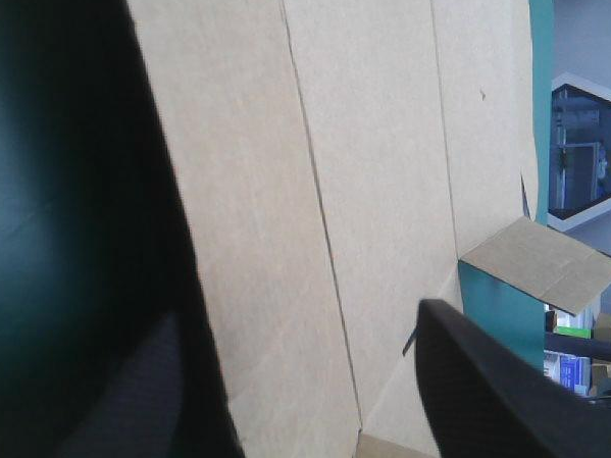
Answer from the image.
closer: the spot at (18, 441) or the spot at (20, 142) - the spot at (18, 441)
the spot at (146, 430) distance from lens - 96 mm
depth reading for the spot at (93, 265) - 121 mm
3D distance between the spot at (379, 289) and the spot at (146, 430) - 180 mm
